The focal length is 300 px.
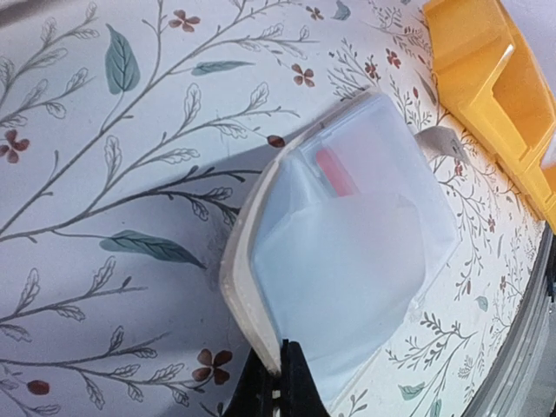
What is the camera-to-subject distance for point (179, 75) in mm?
105

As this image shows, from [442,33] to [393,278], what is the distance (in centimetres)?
22.2

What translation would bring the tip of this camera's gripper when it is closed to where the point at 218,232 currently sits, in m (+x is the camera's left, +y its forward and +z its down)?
(0.020, 0.009, -0.042)

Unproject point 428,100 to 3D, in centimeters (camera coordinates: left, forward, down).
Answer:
(-11.6, 19.5, -7.9)

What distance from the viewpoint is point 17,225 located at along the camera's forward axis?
0.069 m

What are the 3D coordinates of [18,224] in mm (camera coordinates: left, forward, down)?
(81, 69, 6)

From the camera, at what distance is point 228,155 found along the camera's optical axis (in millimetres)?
109

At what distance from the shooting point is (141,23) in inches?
3.93

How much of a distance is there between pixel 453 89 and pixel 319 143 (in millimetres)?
140

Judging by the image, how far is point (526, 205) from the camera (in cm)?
30.0

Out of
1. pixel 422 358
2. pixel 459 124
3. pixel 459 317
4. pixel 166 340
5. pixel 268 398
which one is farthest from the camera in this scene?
pixel 459 124

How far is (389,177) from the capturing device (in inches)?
5.81

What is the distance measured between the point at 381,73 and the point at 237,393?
0.610 feet

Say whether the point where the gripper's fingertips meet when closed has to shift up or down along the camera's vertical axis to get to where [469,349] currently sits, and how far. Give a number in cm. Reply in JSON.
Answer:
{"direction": "down", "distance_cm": 5.9}

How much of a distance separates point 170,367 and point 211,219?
0.054 metres

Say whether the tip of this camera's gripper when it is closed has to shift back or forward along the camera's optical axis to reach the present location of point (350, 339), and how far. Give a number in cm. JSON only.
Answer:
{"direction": "forward", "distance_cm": 2.4}

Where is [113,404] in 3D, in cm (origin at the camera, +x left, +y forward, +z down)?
(5.4, 7.2, 6.6)

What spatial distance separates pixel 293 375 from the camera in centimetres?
7.1

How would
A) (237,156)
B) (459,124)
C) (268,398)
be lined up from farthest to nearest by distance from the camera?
(459,124) → (237,156) → (268,398)

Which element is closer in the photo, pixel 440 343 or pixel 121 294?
pixel 121 294

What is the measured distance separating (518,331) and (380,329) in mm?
265

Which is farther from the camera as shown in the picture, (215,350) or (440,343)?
(440,343)

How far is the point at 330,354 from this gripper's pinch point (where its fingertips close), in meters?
0.031

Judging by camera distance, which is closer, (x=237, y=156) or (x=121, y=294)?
(x=121, y=294)

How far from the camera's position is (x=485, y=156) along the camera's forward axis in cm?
23.6

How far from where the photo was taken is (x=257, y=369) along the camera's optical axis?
0.074m

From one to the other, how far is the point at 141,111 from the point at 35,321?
8.1cm
